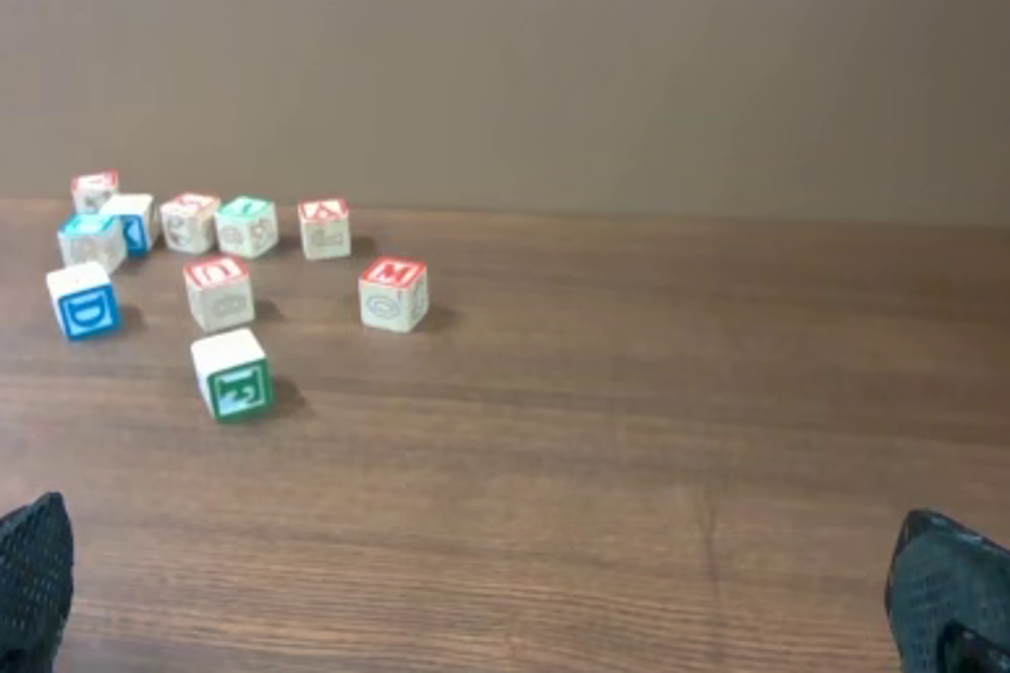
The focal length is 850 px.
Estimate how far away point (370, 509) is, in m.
0.358
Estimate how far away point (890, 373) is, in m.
0.448
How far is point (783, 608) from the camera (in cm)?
31.2
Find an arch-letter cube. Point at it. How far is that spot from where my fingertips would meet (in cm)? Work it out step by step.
Where the fingertips would meet: pixel (479, 550), depth ≈ 9.5 cm
Arch-letter cube: pixel (393, 281), depth ≈ 48.0 cm
Forward = object depth - fingertip depth = 48.0 - 9.5 = 38.5 cm
Right of the fingertips ≈ -4.9 cm
Down from the fingertips ≈ -1.0 cm
Distance = √(forward² + right² + down²) = √(38.5² + (-4.9)² + (-1.0)²) = 38.8 cm
